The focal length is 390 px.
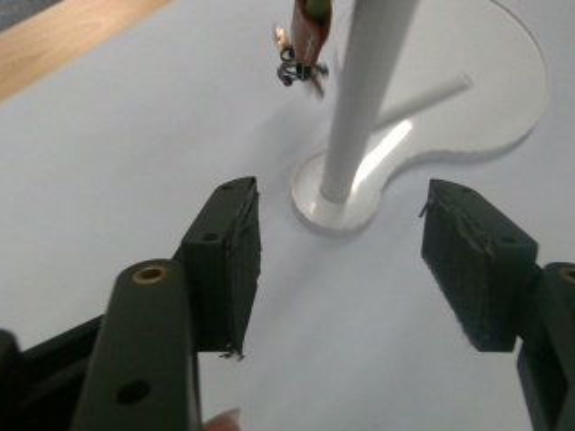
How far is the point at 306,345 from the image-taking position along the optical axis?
0.23 meters

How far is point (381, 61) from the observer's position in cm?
13.8

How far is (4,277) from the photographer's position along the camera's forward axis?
24.7 centimetres

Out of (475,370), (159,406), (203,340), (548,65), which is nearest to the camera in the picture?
(159,406)

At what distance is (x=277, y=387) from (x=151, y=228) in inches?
4.94

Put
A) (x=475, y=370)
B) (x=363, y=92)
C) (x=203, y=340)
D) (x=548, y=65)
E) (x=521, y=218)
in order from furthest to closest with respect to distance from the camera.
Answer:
(x=548, y=65) → (x=521, y=218) → (x=475, y=370) → (x=363, y=92) → (x=203, y=340)

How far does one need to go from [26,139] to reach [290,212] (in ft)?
0.62

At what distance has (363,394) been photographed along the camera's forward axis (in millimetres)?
223

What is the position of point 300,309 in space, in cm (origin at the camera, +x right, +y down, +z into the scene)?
(0.9, 5.8, 24.0)

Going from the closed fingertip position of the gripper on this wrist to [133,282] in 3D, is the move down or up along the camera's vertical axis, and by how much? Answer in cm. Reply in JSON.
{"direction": "down", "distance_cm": 1.7}

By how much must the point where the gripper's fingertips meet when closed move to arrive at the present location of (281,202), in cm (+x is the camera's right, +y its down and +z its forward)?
(-1.7, -0.4, 15.7)

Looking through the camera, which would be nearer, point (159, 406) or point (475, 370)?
point (159, 406)

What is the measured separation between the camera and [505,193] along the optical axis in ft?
0.87

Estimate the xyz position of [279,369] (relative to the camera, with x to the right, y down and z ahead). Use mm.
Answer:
(-4, 90, 228)

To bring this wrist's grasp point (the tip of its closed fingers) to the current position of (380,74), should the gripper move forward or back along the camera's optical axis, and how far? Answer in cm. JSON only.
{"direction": "forward", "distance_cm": 3.8}

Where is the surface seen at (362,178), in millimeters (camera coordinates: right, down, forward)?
(50, -24, 256)

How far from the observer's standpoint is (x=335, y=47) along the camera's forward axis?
1.000 ft

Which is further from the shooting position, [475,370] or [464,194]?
[475,370]

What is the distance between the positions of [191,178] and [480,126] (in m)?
0.21

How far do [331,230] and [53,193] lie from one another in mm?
183

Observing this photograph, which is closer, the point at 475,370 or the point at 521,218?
the point at 475,370

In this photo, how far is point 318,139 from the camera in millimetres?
280

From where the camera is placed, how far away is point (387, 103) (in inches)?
10.89

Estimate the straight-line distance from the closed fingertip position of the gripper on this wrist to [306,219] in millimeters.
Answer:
144

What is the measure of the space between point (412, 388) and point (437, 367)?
0.066ft

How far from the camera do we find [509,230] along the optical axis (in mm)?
79
